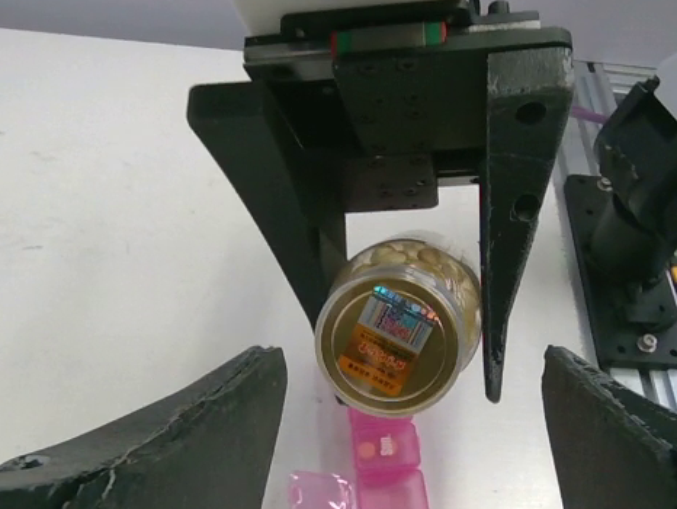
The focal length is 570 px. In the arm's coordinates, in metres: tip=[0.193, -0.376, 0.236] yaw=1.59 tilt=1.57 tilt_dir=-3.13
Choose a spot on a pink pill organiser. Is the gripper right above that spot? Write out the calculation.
Pink pill organiser: at (388, 503)
Where the gripper would land: (410, 362)
Gap right in the picture ≈ 0.001 m
Gap up in the picture ≈ 0.029 m, after correcting for the viewing angle (in raw pixels, the point is below the landing spot)
Picture right, in the arm's axes = (cos(yaw), sin(yaw)) = (cos(1.59), sin(1.59)) = (-0.019, 1.000)
Picture up, in the arm's axes = (-sin(yaw), cos(yaw)) = (-1.000, -0.019)
Move = gap right × picture right + gap up × picture up = 0.001 × (-0.019, 1.000) + 0.029 × (-1.000, -0.019) = (-0.029, 0.000) m
New position = tip + move = (0.193, -0.376) + (-0.029, 0.000) = (0.164, -0.376) m
Distance to move = √((-0.029)² + 0.000²) = 0.029 m
Lined up (within 0.02 m)? 0.029 ≥ 0.02, so no
